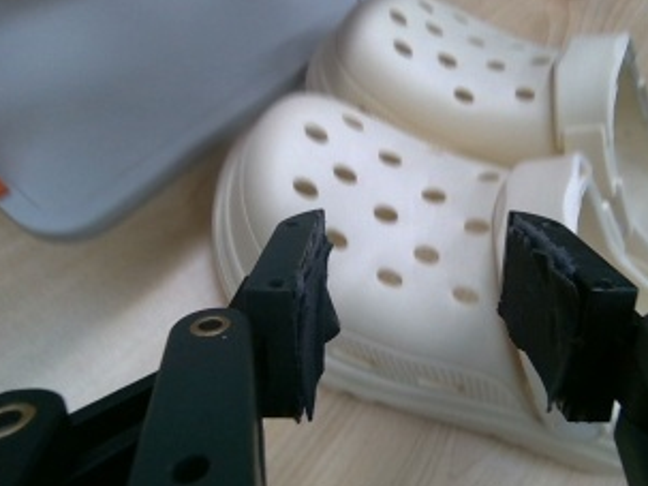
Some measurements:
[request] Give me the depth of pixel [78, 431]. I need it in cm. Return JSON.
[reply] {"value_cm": 6.7}
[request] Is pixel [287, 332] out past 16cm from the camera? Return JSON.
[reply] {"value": false}
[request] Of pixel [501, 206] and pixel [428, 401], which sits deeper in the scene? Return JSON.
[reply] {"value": "pixel [428, 401]"}
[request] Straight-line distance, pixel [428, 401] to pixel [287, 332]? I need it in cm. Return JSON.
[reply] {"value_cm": 14.5}
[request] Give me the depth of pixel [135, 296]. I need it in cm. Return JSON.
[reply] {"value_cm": 20.9}
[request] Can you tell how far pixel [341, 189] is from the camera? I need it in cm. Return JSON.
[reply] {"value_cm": 17.6}
